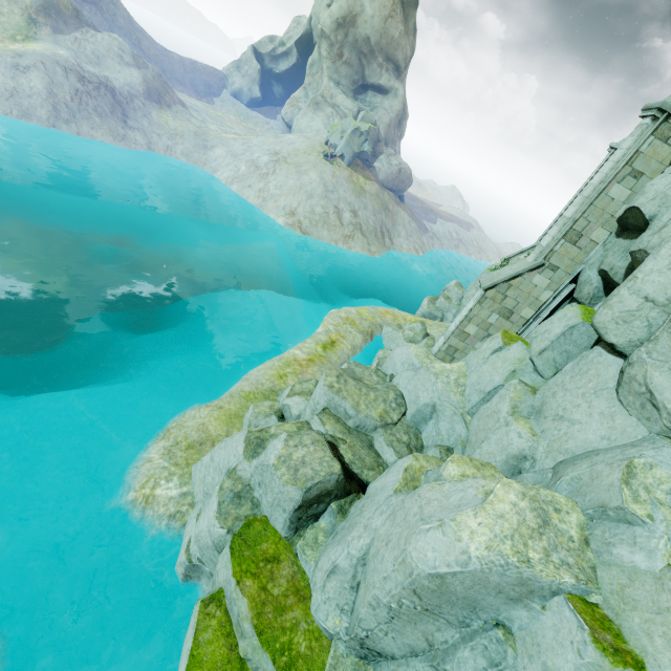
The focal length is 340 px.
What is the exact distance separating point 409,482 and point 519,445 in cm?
296

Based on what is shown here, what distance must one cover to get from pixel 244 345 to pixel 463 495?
614 inches

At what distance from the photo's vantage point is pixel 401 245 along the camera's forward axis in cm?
4597

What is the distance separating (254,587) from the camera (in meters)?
7.52

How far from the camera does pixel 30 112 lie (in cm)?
2777

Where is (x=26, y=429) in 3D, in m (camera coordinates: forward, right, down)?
(11.20, -10.31, 3.13)

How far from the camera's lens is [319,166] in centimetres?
3756

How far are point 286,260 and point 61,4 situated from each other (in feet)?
107

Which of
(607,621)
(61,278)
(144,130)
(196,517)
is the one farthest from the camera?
(144,130)

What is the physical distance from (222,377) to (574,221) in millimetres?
15836

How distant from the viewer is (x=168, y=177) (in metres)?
34.4

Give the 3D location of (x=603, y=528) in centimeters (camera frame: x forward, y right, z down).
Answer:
(574, 458, 331)

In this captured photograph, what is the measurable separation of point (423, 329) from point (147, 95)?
38.8 m

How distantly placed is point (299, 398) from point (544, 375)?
849 centimetres

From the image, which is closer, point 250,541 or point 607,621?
point 607,621

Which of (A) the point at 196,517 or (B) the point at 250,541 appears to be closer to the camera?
(B) the point at 250,541

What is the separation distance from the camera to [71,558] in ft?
31.1

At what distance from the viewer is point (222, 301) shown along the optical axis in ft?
76.2

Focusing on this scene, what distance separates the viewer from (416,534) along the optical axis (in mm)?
5629

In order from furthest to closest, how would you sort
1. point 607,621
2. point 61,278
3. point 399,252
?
point 399,252 → point 61,278 → point 607,621

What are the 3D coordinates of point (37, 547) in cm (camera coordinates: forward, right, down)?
(923, -821, 584)

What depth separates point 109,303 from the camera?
77.9 feet
